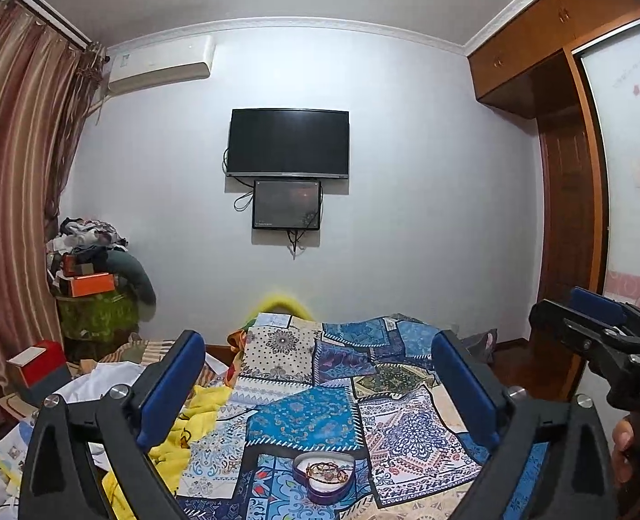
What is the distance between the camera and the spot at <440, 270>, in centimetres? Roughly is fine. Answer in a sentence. The depth of the spot at <440, 270> is 180 cm.
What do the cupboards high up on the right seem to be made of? Brown wood
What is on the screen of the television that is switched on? The television isn't switched on; its screen is dark.
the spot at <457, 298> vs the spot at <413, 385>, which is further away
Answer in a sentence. Between the spot at <457, 298> and the spot at <413, 385>, the more distant from the lens is the spot at <457, 298>.
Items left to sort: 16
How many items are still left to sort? 16 items
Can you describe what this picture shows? A bedroom seen from between gripper jaws, with a patchwork-covered bed, a wall-mounted screen, an air conditioner, curtains and wooden cupboards.
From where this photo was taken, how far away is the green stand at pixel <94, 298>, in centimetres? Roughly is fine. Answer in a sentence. In this image, the depth of the green stand at pixel <94, 298> is roughly 116 cm.
